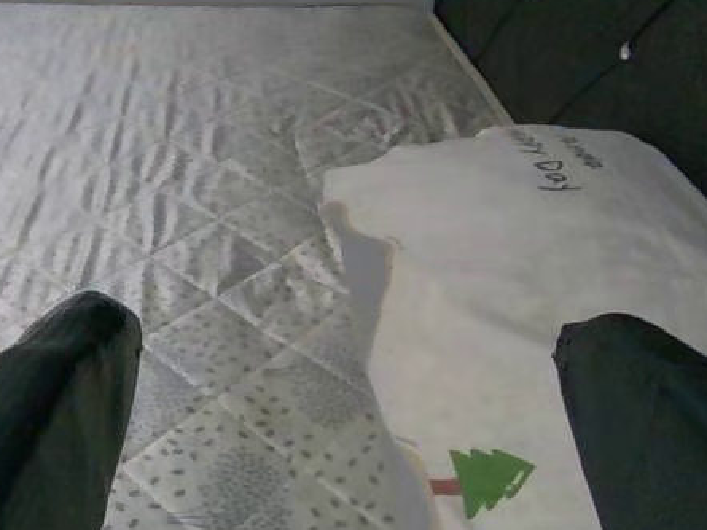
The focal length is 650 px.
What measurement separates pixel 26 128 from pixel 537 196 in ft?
2.291

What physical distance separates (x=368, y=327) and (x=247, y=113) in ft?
1.777

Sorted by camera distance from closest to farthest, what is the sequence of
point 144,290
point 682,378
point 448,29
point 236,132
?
1. point 682,378
2. point 144,290
3. point 236,132
4. point 448,29

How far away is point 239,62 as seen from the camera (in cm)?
109.6

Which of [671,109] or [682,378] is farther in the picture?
[671,109]

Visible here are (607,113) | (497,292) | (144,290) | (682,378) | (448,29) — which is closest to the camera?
(682,378)

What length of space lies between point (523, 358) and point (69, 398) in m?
0.355

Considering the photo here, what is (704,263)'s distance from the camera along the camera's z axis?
0.462 m

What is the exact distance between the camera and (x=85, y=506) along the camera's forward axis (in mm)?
76

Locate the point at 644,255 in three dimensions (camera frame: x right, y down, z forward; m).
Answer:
(0.202, -0.006, 0.476)

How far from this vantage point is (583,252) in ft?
1.579

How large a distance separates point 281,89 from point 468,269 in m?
0.662

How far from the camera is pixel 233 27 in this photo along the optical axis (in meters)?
1.213

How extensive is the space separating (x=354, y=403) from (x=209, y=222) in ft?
0.985

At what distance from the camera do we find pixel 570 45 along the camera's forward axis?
0.844 metres

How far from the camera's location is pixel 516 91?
0.994 meters

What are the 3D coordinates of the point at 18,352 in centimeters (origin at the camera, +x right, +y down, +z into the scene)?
(-4.0, 1.0, 7.4)

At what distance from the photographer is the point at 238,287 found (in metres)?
0.665

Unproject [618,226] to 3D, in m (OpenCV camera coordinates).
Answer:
(0.198, -0.028, 0.510)

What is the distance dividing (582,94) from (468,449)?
57.1 centimetres

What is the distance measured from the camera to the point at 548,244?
481 mm

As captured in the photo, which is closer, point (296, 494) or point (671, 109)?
point (296, 494)

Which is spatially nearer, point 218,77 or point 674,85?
point 674,85
